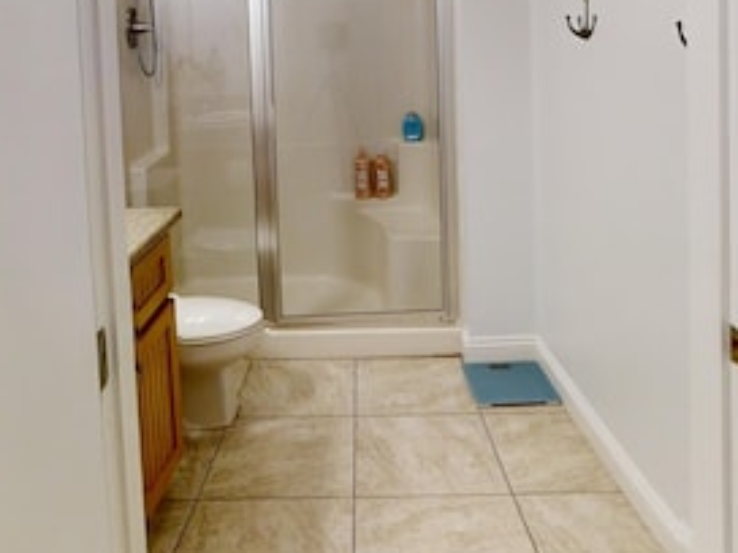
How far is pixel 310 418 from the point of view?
359cm

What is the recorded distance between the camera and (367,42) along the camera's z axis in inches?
179

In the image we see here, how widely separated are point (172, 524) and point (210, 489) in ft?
0.80

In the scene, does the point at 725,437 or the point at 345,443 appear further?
the point at 345,443

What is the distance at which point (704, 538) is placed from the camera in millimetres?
1286

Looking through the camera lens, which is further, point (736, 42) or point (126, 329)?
point (126, 329)

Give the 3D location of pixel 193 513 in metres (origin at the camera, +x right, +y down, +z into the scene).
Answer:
(-0.48, 0.65, 2.81)

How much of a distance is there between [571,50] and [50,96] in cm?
254

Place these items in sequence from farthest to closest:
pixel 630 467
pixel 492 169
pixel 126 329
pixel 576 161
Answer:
pixel 492 169, pixel 576 161, pixel 630 467, pixel 126 329

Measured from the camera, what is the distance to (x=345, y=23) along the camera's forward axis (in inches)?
178

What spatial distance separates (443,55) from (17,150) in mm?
3509

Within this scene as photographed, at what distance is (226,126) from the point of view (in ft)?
15.1

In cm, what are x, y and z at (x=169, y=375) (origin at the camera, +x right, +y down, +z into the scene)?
(-55, 27, 279)

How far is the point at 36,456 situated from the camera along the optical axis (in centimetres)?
109

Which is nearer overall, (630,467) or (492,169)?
(630,467)

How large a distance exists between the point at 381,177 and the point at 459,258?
64 cm

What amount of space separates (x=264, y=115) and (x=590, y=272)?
75.6 inches

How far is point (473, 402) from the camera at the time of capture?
3.69 metres

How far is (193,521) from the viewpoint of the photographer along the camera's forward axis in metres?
2.75

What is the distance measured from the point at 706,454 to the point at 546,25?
2.68m

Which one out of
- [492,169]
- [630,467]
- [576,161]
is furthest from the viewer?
[492,169]

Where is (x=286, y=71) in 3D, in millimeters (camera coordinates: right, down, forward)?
(-377, -933, 4549)

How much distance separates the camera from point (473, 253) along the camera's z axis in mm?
4057
